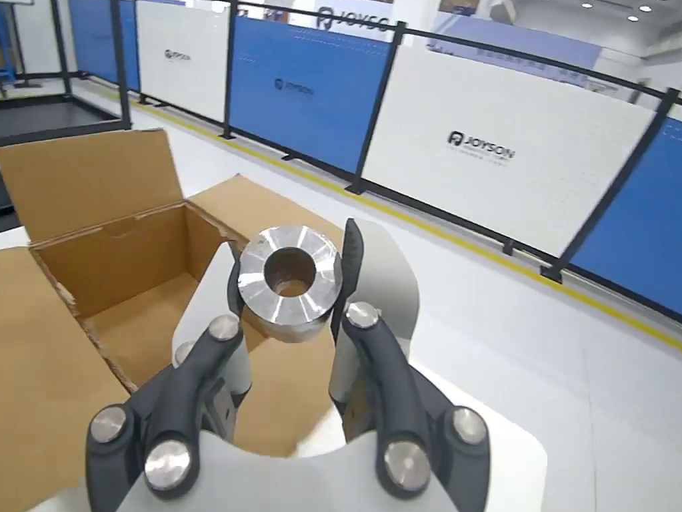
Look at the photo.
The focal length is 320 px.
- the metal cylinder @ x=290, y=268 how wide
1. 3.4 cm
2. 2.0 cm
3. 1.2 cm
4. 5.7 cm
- 1
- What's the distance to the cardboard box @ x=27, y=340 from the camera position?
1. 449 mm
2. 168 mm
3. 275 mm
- 3
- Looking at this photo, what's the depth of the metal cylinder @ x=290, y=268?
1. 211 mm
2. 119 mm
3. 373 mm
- 2
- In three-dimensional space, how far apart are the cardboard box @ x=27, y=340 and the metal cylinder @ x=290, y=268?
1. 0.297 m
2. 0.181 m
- 1
